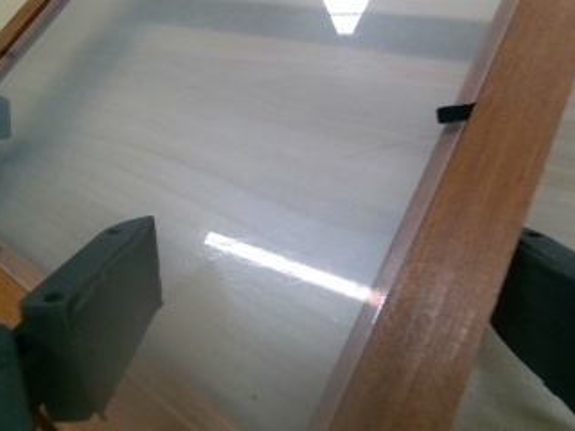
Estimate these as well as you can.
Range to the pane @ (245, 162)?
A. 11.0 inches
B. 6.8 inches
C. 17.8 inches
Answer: B.
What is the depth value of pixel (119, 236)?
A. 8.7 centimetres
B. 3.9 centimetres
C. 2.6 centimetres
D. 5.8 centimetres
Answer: A.
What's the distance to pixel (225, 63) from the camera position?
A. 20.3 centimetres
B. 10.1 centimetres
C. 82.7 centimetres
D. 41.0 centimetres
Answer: A.
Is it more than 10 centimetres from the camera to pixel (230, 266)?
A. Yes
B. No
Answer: A.
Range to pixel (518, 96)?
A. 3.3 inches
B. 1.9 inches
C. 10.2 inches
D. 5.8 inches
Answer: A.
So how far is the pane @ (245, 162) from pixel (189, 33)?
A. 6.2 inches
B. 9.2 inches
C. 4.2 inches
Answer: C.
